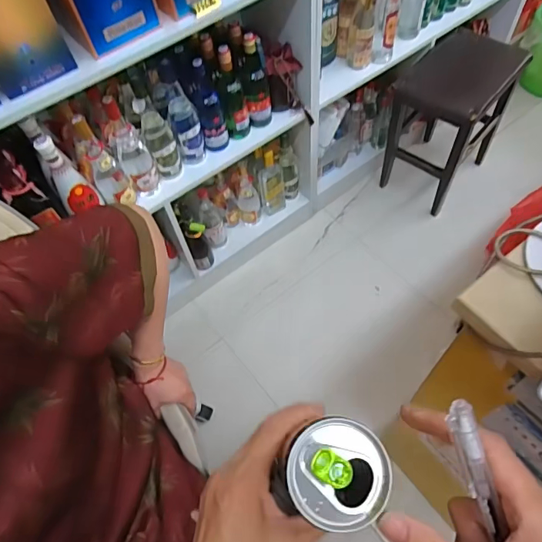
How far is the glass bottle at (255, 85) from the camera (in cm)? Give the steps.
Endpoints: (245, 32), (264, 126)
Physical span ≈ 24.0 cm
Span in pixels = sqrt((264 - 245)^2 + (126 - 32)^2) = 96 px
Focal length ≈ 450 px
Distance = focal length * physical span / span in pixels = 450 * 24.0 / 96 = 112.5 cm
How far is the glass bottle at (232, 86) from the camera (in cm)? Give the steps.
Endpoints: (220, 45), (243, 137)
Physical span ≈ 23.8 cm
Span in pixels = sqrt((243 - 220)^2 + (137 - 45)^2) = 95 px
Distance = focal length * physical span / span in pixels = 450 * 23.8 / 95 = 112.7 cm
